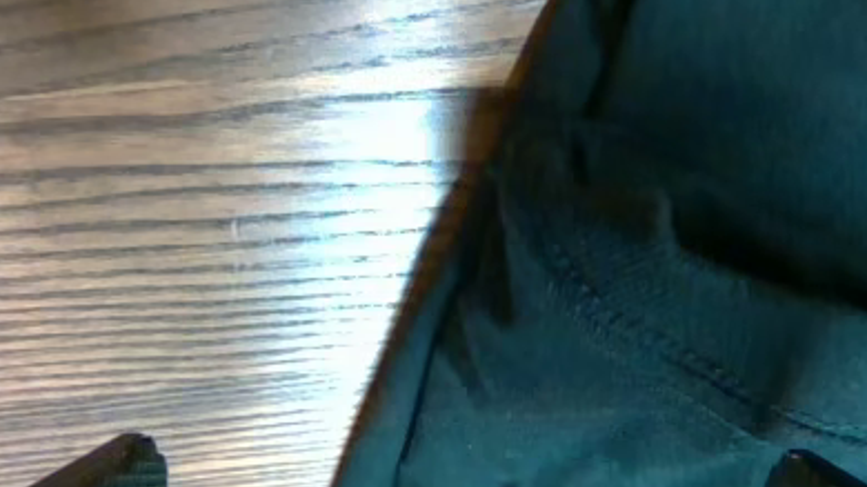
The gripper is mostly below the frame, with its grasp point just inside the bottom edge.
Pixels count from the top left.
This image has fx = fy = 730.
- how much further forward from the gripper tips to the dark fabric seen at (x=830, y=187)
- 5.1 cm more.
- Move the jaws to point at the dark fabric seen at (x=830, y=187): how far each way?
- You'd go 6.7 cm right and 1.9 cm up.
